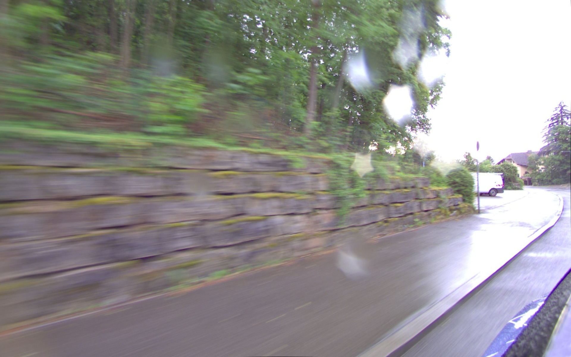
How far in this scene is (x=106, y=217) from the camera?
3410mm

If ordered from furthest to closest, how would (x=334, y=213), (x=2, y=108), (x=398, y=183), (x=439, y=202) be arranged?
(x=439, y=202)
(x=398, y=183)
(x=334, y=213)
(x=2, y=108)

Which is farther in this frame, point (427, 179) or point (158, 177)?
point (427, 179)

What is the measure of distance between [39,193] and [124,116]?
1.55 metres

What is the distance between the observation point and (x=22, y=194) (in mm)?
3021

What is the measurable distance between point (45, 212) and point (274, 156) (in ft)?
10.9

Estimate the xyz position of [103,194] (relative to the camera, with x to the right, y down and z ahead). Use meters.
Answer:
(-2.15, 0.23, 3.57)

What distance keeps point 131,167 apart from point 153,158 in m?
0.33

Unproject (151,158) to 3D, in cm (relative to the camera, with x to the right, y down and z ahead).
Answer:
(-172, -22, 392)

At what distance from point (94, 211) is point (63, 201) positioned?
0.99 ft

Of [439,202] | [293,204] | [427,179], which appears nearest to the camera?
[293,204]

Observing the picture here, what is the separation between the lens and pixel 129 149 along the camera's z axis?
3723mm

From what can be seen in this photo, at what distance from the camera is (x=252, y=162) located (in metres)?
4.96

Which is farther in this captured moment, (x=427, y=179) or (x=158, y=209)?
(x=427, y=179)

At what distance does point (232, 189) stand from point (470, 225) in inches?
291

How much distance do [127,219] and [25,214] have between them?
94 centimetres

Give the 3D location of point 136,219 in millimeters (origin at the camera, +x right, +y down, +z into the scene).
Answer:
(-1839, 536, 3747)

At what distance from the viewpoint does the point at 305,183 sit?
5754 millimetres

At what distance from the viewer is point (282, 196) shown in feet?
16.9

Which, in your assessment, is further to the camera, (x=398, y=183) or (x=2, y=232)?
(x=398, y=183)

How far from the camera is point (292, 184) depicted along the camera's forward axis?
5.49 metres

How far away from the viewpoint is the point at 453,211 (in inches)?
420

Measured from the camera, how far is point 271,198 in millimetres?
5044
